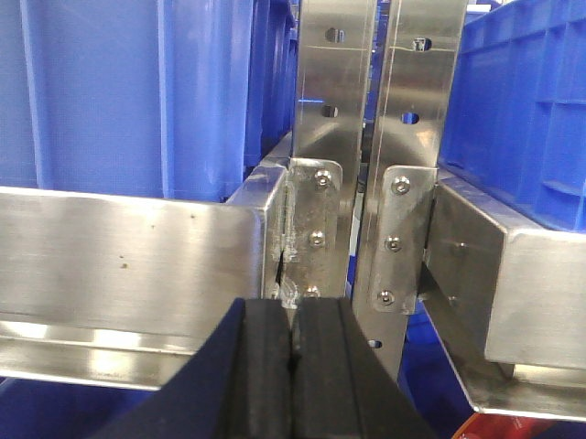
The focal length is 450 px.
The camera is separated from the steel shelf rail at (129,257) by 21.5cm.
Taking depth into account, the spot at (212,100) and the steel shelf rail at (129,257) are 9.3cm apart.
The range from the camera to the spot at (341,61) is 29.7cm.
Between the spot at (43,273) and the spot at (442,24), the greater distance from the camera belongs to the spot at (442,24).
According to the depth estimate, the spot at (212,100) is 24.4cm from the camera.
